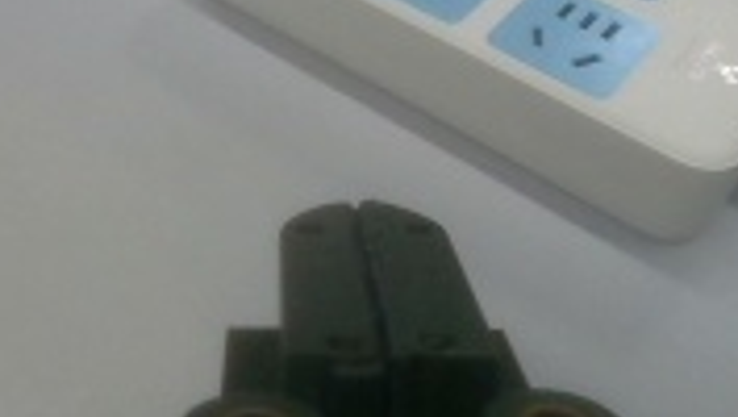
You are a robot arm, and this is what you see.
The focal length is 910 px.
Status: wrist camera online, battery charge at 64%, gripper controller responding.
how far the spot at (635,193) from the strip at (498,10)
[centimeters]
5.9 centimeters
Tell me the distance between the camera and the strip at (498,10). [centimeters]
24.1 centimeters
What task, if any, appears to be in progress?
Unclear; possibly approaching a power strip.
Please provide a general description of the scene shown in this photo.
A dark gripper with its two fingers closed together extends from the bottom edge of the view over a plain, pale surface. In the upper right lies a white power strip with light blue socket panels. The image is somewhat blurry, and no other distinct objects are apparent.
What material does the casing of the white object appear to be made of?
It appears to be plastic.
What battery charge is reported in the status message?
64%
What's the spatial distance between the spot at (110,214) and the spot at (640,148)? [centimeters]
12.9 centimeters
